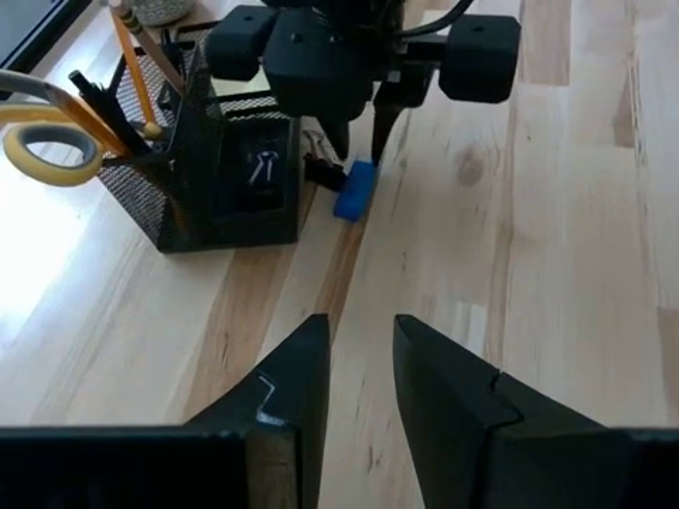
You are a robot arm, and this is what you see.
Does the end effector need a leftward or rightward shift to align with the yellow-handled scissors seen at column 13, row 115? The yellow-handled scissors seen at column 13, row 115? left.
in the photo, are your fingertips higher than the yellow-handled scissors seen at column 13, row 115 No.
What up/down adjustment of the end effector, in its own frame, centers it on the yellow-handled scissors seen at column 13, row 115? It's 4.6 centimetres up in the gripper's frame.
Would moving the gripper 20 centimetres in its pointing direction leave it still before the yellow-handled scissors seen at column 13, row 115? no
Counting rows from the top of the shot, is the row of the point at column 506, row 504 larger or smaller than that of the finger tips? The row number is larger for the point at column 506, row 504.
